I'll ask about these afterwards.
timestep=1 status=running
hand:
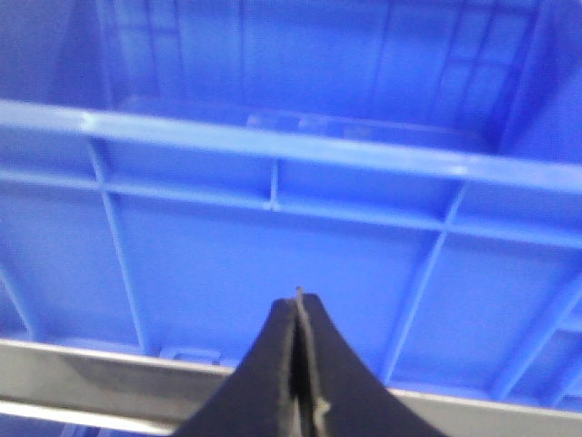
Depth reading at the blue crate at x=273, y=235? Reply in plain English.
Roughly 0.192 m from the viewpoint.
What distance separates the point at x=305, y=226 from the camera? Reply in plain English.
That's 0.187 m.
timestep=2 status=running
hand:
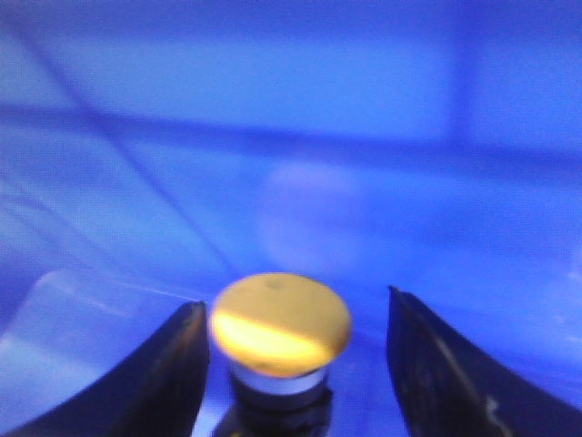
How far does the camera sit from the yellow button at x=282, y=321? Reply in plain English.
0.121 m from the camera.
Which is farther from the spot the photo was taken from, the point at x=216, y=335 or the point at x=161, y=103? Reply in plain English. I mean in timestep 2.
The point at x=216, y=335 is more distant.
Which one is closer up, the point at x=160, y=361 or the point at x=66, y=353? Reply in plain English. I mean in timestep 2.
Pretty sure it's the point at x=160, y=361.
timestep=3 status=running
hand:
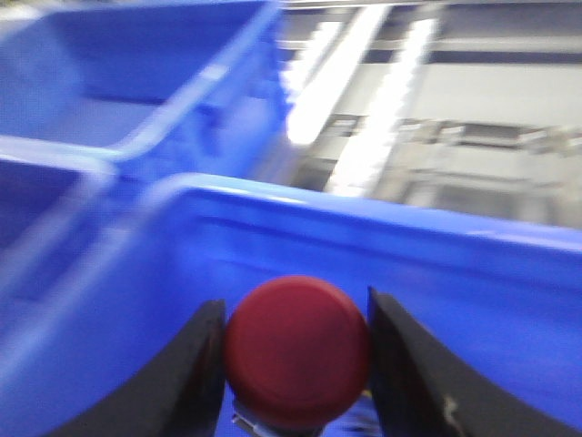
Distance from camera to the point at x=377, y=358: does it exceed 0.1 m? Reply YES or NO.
NO
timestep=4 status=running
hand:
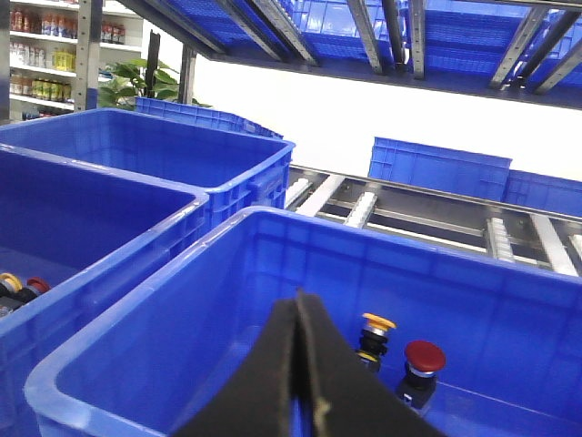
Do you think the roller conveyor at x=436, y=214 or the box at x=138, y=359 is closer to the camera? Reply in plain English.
the box
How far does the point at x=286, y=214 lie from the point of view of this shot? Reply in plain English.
0.500 m.
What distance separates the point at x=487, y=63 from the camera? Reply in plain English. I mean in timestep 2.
The depth is 0.059 m.
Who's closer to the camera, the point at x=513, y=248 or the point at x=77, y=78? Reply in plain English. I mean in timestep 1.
The point at x=513, y=248 is in front.
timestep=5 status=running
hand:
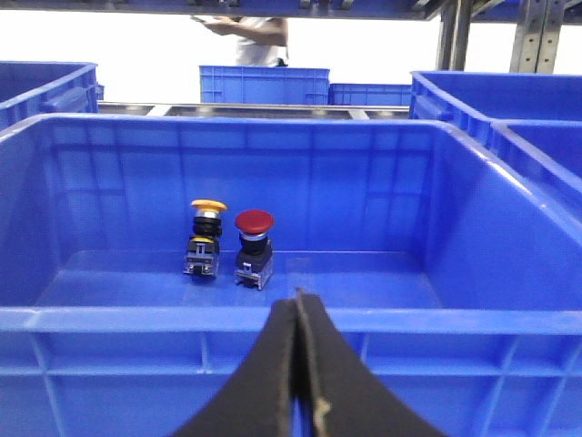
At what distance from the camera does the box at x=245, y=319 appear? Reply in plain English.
Maybe 0.179 m.
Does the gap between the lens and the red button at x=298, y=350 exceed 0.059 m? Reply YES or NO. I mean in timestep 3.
YES
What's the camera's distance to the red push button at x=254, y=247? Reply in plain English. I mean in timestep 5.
Approximately 0.450 m.
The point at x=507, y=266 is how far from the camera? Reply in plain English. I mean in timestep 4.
About 0.438 m.
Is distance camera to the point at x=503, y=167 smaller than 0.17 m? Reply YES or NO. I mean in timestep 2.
YES
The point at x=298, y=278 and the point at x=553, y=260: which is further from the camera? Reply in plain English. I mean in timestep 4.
I think the point at x=553, y=260.
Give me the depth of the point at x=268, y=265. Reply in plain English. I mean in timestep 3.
The camera is 0.337 m from the point at x=268, y=265.
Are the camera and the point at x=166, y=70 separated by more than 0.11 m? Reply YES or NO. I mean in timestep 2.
NO
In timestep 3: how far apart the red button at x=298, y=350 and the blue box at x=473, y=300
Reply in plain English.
Looks like 0.215 m.
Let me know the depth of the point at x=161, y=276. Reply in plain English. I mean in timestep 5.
Roughly 0.478 m from the viewpoint.
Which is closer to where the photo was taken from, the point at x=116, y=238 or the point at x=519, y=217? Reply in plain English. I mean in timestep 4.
The point at x=116, y=238, by the look of it.
